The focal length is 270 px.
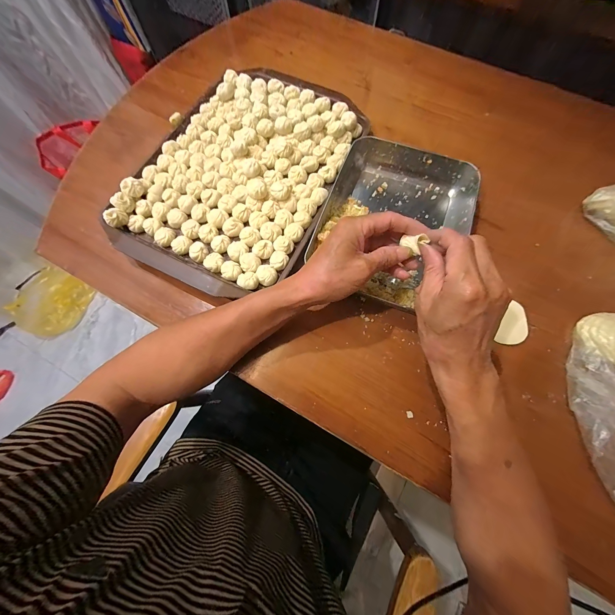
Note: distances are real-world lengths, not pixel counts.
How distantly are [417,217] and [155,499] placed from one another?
0.508 metres

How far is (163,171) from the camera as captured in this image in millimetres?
426

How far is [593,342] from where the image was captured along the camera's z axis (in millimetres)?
342

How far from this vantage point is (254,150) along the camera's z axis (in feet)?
1.419

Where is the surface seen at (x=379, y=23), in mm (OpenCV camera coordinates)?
(172, -680, 639)

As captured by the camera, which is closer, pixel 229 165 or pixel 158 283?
pixel 158 283

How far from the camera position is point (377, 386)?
341 mm

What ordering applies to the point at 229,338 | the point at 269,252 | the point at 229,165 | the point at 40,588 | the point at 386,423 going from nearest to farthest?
the point at 40,588 < the point at 229,338 < the point at 386,423 < the point at 269,252 < the point at 229,165

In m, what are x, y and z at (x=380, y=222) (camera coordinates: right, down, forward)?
(0.076, -0.088, 0.276)

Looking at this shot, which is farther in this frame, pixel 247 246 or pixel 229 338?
pixel 247 246

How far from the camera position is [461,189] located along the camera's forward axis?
0.416m

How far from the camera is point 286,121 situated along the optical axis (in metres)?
0.438

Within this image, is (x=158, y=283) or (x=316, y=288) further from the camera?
(x=158, y=283)

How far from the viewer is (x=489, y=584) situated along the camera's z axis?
0.787 ft

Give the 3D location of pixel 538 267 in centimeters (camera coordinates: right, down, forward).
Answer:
(38.7, -6.6, 44.6)

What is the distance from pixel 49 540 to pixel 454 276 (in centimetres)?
36.8

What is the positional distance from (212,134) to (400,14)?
55.9cm

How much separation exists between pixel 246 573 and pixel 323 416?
15.7 cm

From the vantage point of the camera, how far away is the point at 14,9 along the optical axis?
2.937 ft

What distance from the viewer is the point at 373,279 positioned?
37.1 cm

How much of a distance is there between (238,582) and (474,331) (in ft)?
0.940

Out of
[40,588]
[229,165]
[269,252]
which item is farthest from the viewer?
[229,165]

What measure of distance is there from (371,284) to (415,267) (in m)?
0.068
